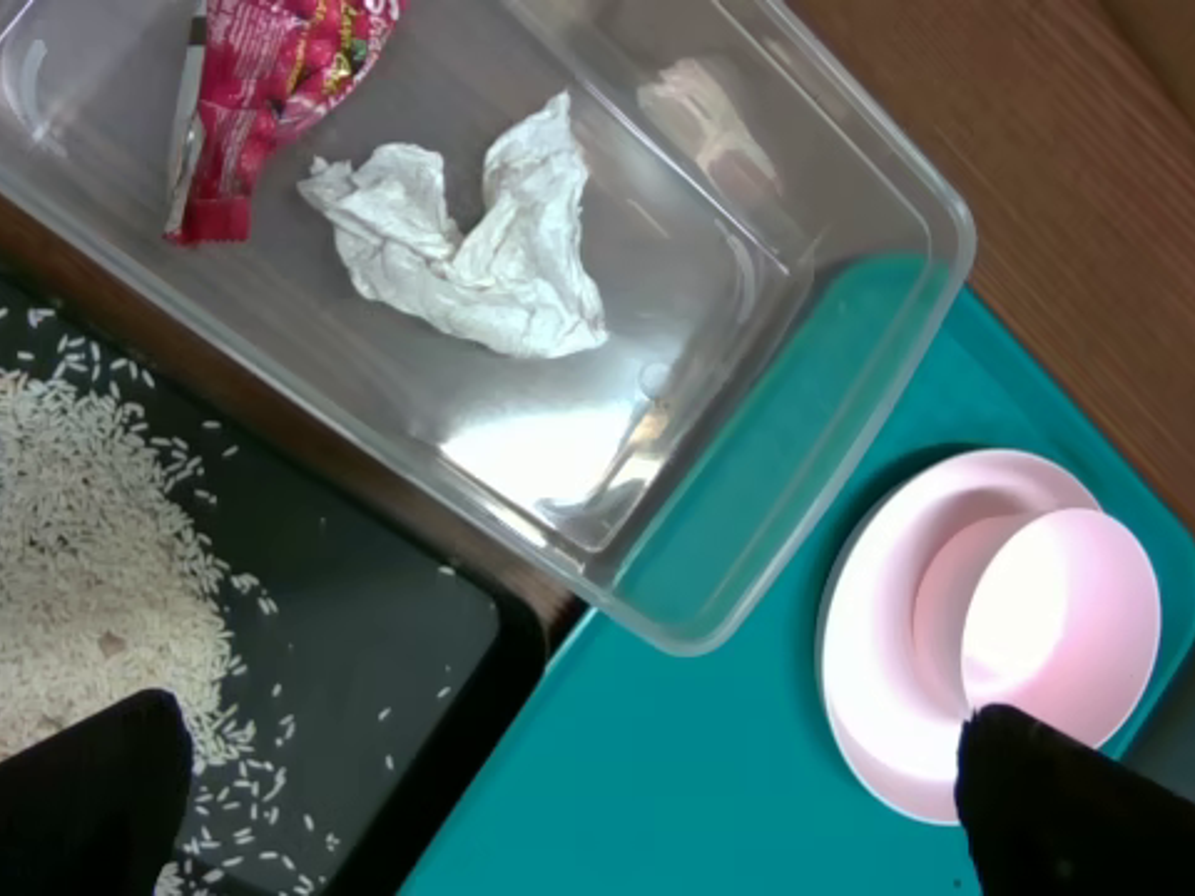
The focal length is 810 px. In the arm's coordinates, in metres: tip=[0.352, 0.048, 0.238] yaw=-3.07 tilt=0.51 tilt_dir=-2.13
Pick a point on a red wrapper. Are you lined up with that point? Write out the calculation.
Red wrapper: at (290, 48)
Where the gripper would land: (386, 501)
Offset right in the image ≈ -0.036 m
Offset up in the image ≈ 0.162 m
Image right, in the arm's axes = (cos(yaw), sin(yaw)) = (cos(-3.07), sin(-3.07)) = (-0.997, -0.072)
Image up, in the arm's axes = (-sin(yaw), cos(yaw)) = (0.072, -0.997)
Move = offset right * image right + offset up * image up = -0.036 * (-0.997, -0.072) + 0.162 * (0.072, -0.997) = (0.048, -0.159) m
Goal = tip + move = (0.352, 0.048) + (0.048, -0.159) = (0.400, -0.111) m
Distance to move = sqrt(0.048^2 + (-0.159)^2) = 0.166 m
Lined up (within 0.02 m)? 0.166 >= 0.02, so no
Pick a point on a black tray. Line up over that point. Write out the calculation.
Black tray: at (389, 630)
Where the gripper would land: (386, 501)
Offset right in the image ≈ 0.001 m
Offset up in the image ≈ -0.052 m
Image right, in the arm's axes = (cos(yaw), sin(yaw)) = (cos(-3.07), sin(-3.07)) = (-0.997, -0.072)
Image up, in the arm's axes = (-sin(yaw), cos(yaw)) = (0.072, -0.997)
Move = offset right * image right + offset up * image up = 0.001 * (-0.997, -0.072) + (-0.052) * (0.072, -0.997) = (-0.005, 0.052) m
Goal = tip + move = (0.352, 0.048) + (-0.005, 0.052) = (0.347, 0.100) m
Distance to move = sqrt((-0.005)^2 + 0.052^2) = 0.052 m
Lined up before the move (within 0.02 m)? 0.052 >= 0.02, so no
